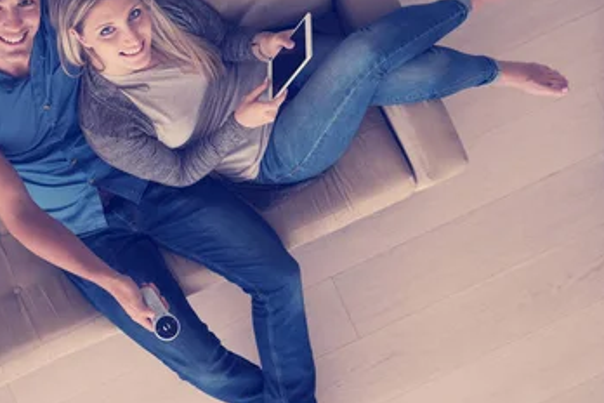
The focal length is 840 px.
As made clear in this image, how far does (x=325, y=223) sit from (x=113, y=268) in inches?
21.0

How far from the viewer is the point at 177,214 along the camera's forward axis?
6.77 feet

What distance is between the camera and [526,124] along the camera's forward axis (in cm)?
253

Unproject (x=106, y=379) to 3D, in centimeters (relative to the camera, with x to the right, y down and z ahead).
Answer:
(-57, 52, 249)

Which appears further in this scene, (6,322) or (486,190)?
(486,190)

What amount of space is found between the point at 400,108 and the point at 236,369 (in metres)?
0.77

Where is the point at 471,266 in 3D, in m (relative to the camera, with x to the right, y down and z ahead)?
(0.50, 0.19, 2.53)

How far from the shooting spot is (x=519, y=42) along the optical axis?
255 cm

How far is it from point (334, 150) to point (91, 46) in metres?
0.63

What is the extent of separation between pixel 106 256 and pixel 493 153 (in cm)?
118

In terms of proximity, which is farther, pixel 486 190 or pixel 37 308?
pixel 486 190

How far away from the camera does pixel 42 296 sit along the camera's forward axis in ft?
6.90

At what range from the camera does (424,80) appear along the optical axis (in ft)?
6.59

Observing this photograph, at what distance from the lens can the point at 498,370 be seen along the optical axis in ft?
8.32

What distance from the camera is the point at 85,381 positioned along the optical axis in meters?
2.49

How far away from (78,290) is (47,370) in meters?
0.48

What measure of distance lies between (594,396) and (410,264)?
67 centimetres

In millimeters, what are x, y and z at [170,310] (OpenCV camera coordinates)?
(-318, 262, 2061)

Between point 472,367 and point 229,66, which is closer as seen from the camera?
point 229,66

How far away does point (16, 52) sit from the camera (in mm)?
1800

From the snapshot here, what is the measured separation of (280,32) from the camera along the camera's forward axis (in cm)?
205
